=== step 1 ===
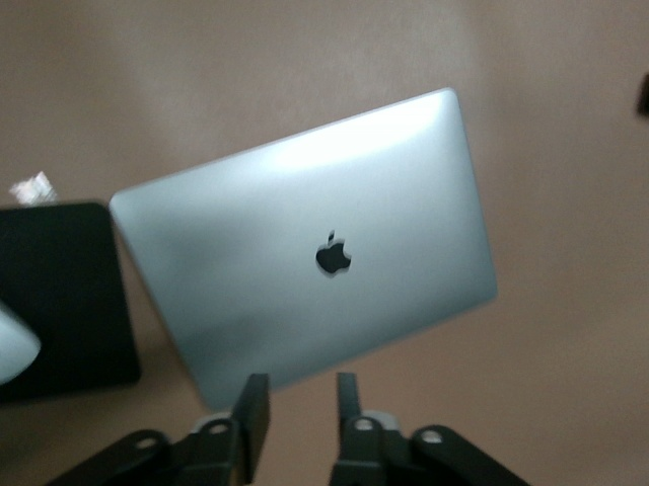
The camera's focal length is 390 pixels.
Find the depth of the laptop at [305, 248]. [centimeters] 34.4 cm
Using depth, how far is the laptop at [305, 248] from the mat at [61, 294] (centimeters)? 20.0 cm
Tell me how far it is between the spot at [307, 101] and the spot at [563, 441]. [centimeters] 48.9 cm
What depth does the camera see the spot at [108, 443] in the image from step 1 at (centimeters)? 34.6 cm
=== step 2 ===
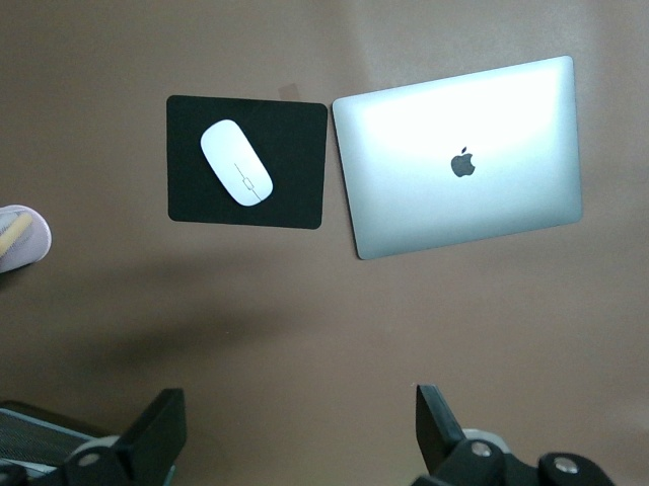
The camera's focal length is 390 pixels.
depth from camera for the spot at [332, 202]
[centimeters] 52.1 cm
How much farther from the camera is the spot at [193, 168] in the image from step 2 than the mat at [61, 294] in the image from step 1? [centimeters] 20.0 cm
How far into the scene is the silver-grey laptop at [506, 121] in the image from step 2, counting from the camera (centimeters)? 49.4 cm
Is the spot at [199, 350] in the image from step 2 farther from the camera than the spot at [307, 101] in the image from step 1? yes
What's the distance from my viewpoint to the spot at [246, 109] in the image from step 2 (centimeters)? 49.7 cm
